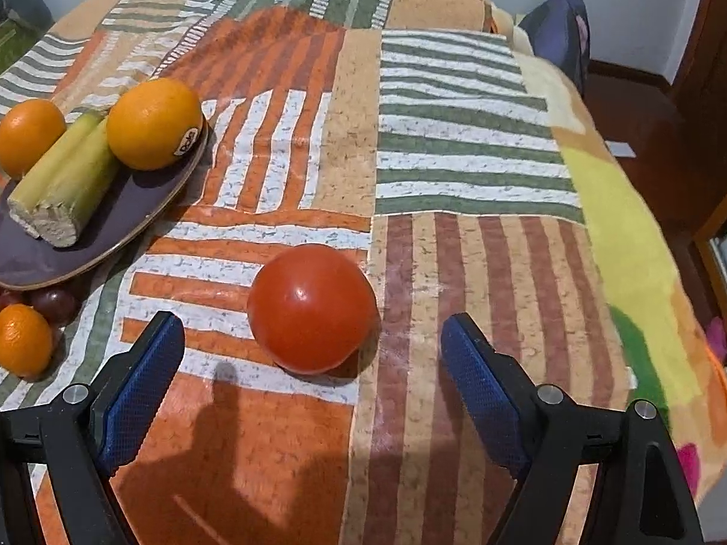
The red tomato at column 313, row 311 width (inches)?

I'd put it at 1.8 inches.

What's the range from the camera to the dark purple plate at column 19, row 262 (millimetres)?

It's about 184 millimetres away.

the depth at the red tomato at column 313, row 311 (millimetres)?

About 121 millimetres.

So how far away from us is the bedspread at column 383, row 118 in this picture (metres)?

0.220 metres.

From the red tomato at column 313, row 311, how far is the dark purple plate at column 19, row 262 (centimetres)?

Best guess: 19.8 centimetres.

